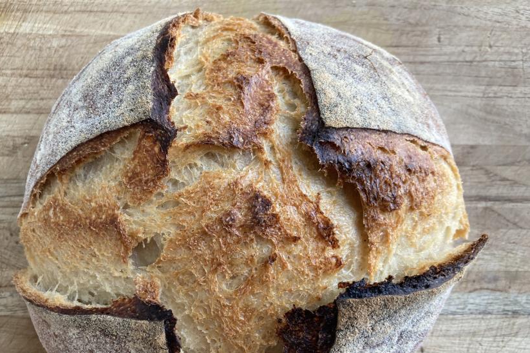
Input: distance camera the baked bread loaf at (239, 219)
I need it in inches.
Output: 14
